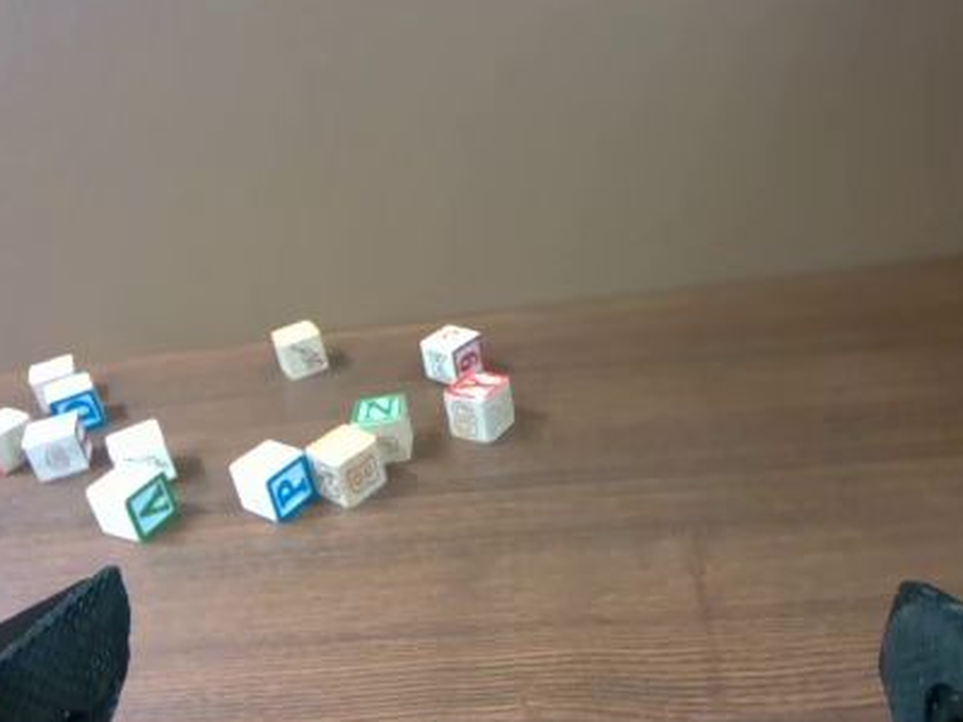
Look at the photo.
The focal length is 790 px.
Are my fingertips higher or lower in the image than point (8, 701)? The fingertips are higher in the image.
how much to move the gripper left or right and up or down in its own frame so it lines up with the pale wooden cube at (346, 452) To line the gripper up with the pale wooden cube at (346, 452) in its own frame, it should move 8.9 centimetres to the left and 16.6 centimetres down.
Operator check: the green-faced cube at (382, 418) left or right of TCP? That's left.
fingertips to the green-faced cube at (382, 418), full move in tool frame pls The fingertips will meet the green-faced cube at (382, 418) after a gripper-frame move of 7.4 centimetres to the left, 16.3 centimetres down and 31.9 centimetres forward.
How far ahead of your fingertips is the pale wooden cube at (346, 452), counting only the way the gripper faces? I'd say 28.9 centimetres.
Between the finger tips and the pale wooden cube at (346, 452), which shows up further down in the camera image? In the camera image, the finger tips appear further down.
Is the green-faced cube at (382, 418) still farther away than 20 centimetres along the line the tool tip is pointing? Yep.
